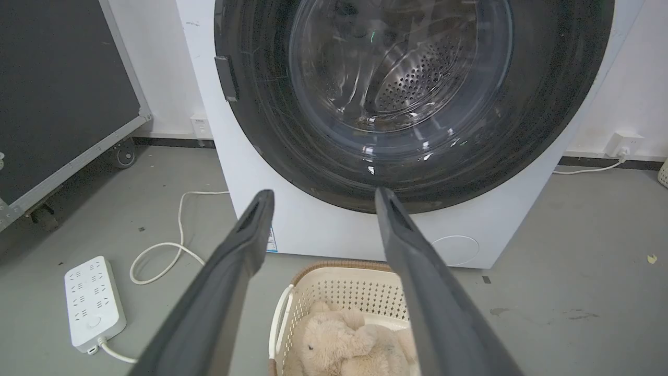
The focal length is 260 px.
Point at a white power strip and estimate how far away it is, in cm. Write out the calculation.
Position in the image: (96, 315)
Endpoints: (68, 312), (118, 298)
Apparent size = sqrt((118 - 68)^2 + (312 - 298)^2) = 52 px
Real size: about 11.0 cm
Depth = focal length * real size / apparent size = 260 * 11.0 / 52 = 55.0 cm
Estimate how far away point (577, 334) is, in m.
0.507
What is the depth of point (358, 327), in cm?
45.9
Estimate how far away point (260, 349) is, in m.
0.499
